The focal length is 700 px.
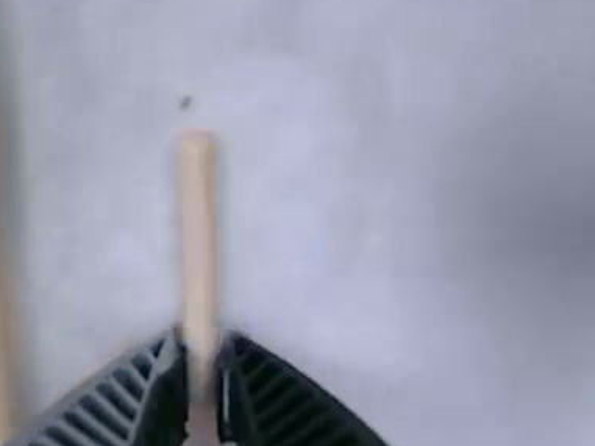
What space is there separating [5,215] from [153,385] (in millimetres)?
36

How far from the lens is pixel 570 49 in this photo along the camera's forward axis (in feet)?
0.36

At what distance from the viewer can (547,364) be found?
0.442ft

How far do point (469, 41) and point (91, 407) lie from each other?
0.256 ft

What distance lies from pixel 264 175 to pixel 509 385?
0.06 metres

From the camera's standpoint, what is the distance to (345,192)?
0.377 feet

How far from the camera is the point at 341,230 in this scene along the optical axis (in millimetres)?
118

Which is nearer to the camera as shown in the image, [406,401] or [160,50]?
[160,50]

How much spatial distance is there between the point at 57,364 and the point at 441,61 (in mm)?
82

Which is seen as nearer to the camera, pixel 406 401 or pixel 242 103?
pixel 242 103

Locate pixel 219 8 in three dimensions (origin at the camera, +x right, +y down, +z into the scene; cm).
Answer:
(-1.1, -3.0, 10.0)

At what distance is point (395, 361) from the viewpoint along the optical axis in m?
0.13

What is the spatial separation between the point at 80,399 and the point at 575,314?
0.284ft

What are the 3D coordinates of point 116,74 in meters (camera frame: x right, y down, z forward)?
(-0.027, -0.022, 0.102)

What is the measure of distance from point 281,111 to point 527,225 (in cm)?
4.6

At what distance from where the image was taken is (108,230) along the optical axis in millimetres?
113

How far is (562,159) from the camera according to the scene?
4.61 inches

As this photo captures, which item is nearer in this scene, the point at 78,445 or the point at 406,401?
the point at 78,445

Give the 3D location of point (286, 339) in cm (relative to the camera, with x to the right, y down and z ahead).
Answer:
(-0.2, 2.1, 12.6)

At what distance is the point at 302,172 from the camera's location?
11.2cm

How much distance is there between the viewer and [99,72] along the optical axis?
0.10m
